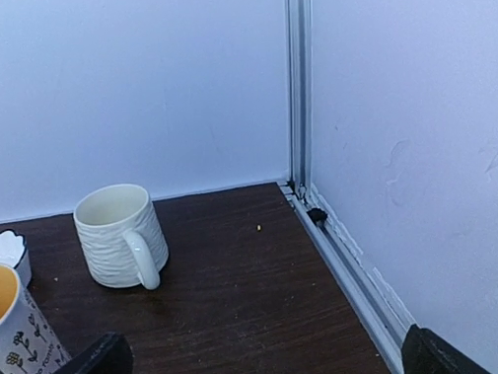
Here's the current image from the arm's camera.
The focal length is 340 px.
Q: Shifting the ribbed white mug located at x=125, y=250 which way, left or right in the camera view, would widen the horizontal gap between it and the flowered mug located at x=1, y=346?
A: right
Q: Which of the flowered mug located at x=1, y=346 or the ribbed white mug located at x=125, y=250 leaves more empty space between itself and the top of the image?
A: the flowered mug
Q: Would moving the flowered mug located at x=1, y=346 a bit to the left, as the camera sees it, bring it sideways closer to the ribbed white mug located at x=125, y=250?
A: no
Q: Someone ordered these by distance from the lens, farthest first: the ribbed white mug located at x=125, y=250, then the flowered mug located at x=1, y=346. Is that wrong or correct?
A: correct
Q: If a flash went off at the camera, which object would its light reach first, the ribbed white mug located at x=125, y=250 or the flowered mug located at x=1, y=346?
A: the flowered mug
